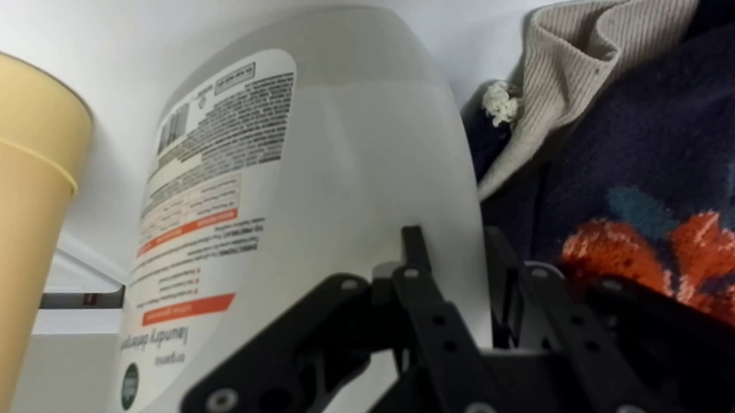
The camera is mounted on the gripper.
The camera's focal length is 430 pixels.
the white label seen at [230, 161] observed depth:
19.2 cm
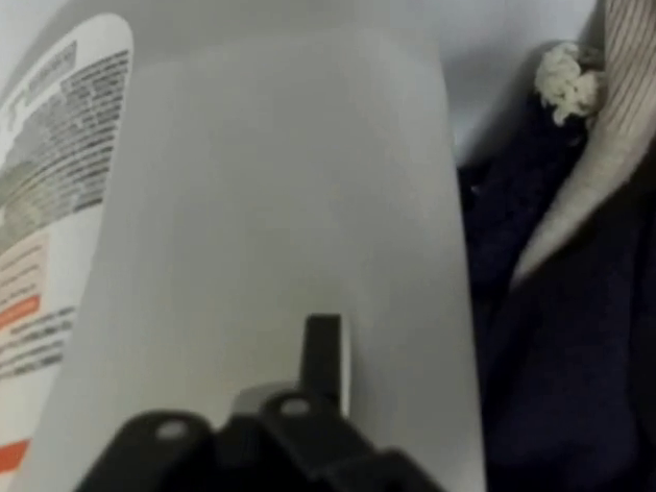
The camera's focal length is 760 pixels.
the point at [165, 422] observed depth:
11.5 cm
